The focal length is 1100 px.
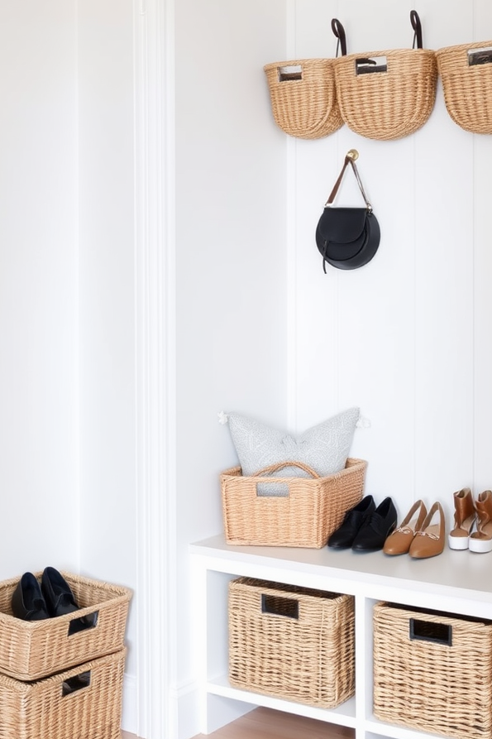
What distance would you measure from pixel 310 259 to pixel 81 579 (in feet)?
3.87

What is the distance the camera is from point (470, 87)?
2.90m

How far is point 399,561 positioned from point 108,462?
848 mm

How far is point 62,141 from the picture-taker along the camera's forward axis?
10.1 ft

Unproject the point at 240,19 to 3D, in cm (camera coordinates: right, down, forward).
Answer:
(-2, -101, 315)

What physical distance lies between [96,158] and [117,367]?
1.93 feet

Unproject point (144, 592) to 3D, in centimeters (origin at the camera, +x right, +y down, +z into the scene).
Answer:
(-28, 61, 302)

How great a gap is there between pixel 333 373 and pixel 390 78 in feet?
2.97

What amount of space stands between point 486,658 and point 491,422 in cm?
70

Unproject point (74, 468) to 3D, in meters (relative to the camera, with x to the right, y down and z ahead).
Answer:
(-0.49, 0.28, 3.16)

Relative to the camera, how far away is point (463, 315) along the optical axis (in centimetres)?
312

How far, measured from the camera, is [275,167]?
3.36m

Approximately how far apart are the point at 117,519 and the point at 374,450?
2.61ft

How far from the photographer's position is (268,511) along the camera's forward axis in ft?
9.97

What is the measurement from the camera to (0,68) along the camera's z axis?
2871mm

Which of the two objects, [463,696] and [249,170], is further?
[249,170]

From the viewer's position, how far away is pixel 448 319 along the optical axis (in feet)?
10.3

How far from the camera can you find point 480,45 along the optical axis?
2837 millimetres

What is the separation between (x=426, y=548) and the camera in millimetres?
2931

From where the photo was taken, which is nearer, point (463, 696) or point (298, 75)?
point (463, 696)
